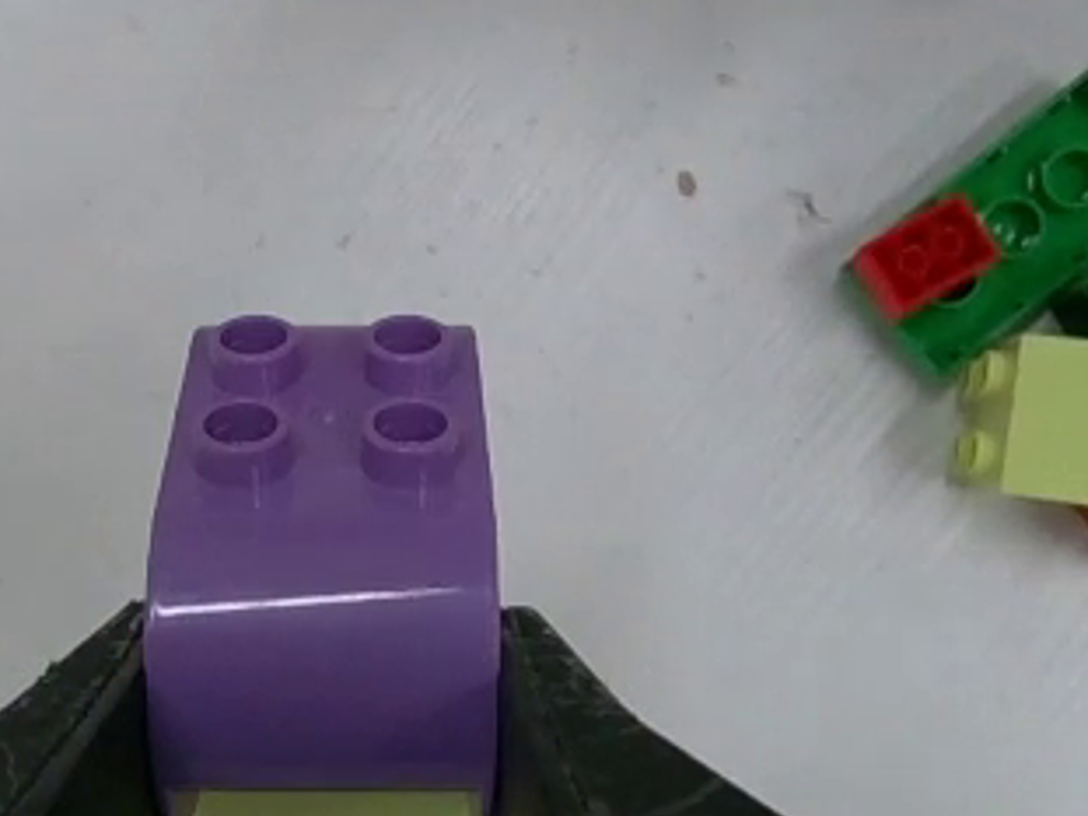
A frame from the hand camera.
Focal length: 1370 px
Considering only the image's vertical axis, the way the yellow-green brick at (1037, 393) lies from the purple brick at (320, 572) is up.
the way the yellow-green brick at (1037, 393) has to move sideways to be horizontally centred in the shot: left.
To reach the yellow-green brick at (1037, 393), the purple brick at (320, 572) would have to move horizontally in the image, toward the right.
toward the yellow-green brick at (1037, 393), the camera-relative depth direction for the purple brick at (320, 572): farther
